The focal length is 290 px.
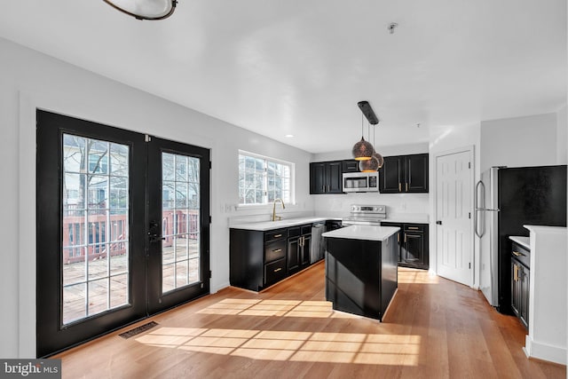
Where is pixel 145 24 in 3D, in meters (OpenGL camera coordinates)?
(-0.88, 1.05, -1.82)

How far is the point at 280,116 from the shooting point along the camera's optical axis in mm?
3879

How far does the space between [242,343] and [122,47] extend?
262 centimetres

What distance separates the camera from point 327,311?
333cm

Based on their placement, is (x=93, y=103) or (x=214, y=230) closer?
(x=93, y=103)

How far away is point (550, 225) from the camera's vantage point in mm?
3041

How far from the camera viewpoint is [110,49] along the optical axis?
214 cm

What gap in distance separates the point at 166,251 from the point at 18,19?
92.6 inches

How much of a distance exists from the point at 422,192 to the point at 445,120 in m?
1.87

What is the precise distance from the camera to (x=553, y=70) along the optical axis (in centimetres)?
245

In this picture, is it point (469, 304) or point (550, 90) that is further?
point (469, 304)

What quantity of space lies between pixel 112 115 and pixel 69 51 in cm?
64

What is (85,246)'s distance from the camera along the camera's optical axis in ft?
8.38

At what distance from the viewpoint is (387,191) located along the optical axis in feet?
19.3

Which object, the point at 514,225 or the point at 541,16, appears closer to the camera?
the point at 541,16

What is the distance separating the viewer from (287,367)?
2.22m

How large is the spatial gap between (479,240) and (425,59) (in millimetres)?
2961

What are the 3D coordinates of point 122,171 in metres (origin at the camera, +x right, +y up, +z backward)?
(-1.61, 0.18, -2.83)

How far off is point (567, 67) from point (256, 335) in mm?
3528

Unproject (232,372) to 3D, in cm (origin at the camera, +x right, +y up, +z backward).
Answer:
(-39, -138, -215)

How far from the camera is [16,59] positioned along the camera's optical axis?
2090 millimetres

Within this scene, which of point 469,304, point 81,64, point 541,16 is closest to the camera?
point 541,16

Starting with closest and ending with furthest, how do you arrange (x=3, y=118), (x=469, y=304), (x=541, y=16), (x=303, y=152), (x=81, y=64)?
(x=541, y=16)
(x=3, y=118)
(x=81, y=64)
(x=469, y=304)
(x=303, y=152)
